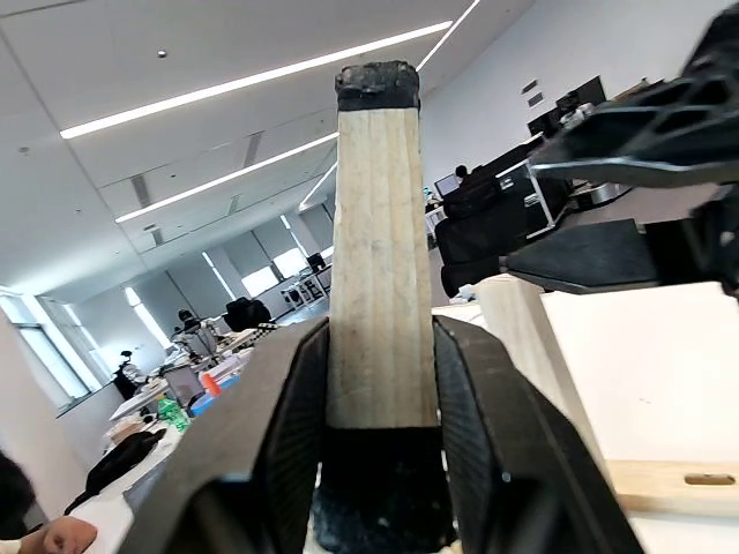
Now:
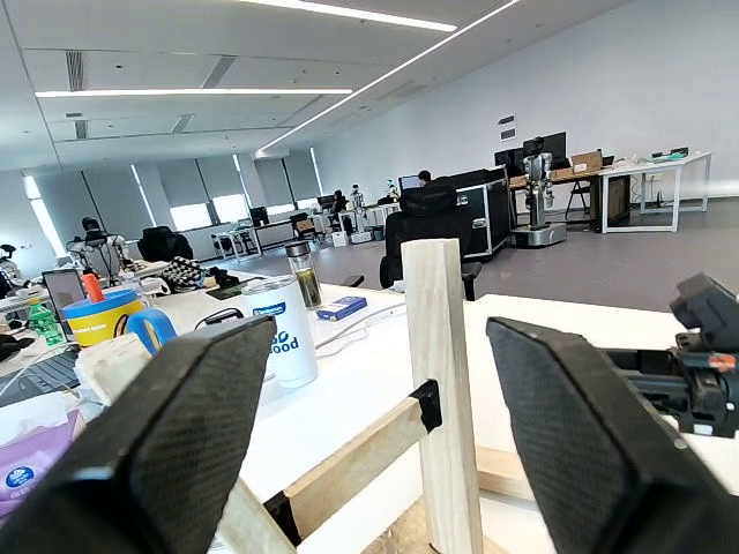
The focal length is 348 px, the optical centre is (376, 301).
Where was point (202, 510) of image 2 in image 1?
on the gripper
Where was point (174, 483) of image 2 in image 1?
on the gripper
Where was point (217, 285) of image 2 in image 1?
hidden
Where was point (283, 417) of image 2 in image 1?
hidden
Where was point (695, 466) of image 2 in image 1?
on the gripper
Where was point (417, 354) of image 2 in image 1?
hidden
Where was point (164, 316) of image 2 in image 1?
hidden
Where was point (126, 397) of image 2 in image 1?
on the gripper
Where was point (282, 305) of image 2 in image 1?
hidden
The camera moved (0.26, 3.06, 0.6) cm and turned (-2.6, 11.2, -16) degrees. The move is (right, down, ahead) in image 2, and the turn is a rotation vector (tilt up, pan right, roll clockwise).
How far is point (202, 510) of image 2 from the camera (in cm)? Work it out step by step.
Match in image 1: it moves with the camera, so can't triangulate
Depth: about 6.3 cm
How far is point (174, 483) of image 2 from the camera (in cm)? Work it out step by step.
Match in image 1: it moves with the camera, so can't triangulate
Depth: about 5.6 cm
